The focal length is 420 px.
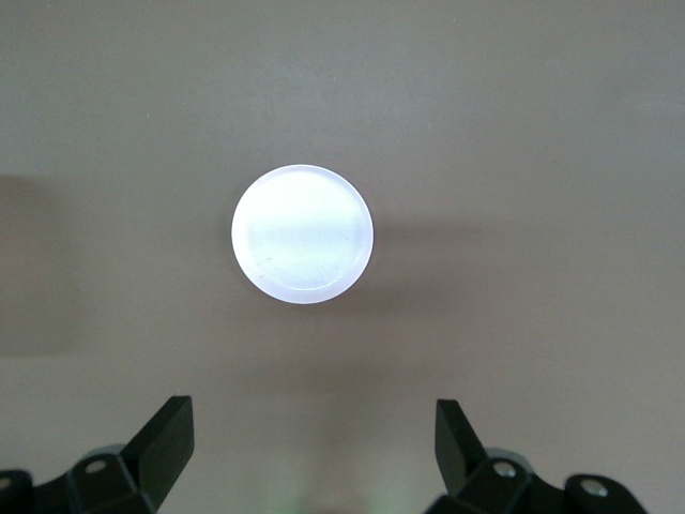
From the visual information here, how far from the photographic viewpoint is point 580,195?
1.806 feet

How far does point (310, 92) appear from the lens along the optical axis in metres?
0.519

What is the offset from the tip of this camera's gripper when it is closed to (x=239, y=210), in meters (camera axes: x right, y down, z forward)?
(-0.127, -0.123, 0.376)

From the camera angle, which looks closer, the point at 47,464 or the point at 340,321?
the point at 340,321

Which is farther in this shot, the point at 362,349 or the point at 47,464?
the point at 47,464

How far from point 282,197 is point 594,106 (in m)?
0.418

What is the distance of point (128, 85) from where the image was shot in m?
0.514

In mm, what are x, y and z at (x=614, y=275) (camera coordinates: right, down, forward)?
(379, 24, 576)

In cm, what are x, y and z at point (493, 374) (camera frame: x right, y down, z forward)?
(22.0, 17.1, 60.9)

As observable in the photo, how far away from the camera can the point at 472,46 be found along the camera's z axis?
507 mm

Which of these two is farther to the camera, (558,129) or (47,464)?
(47,464)

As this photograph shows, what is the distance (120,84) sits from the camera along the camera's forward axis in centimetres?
51.4

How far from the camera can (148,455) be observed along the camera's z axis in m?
0.115

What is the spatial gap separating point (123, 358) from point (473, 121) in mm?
587

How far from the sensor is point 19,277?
57.0cm

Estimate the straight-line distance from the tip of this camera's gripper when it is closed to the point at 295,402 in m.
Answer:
0.483

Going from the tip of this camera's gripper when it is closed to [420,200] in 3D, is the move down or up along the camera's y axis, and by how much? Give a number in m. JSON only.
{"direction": "up", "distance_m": 0.137}

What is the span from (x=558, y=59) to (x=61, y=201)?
0.667 m

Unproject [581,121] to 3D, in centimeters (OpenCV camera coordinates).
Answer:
(30.5, -17.7, 52.8)

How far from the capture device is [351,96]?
1.706ft

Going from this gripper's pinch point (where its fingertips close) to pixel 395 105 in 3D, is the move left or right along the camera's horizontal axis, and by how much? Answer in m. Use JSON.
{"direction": "right", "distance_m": 0.075}

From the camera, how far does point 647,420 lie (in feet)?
2.056

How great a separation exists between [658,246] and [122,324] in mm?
760

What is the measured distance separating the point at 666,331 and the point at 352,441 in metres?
0.489

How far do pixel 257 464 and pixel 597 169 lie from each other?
65.0 cm
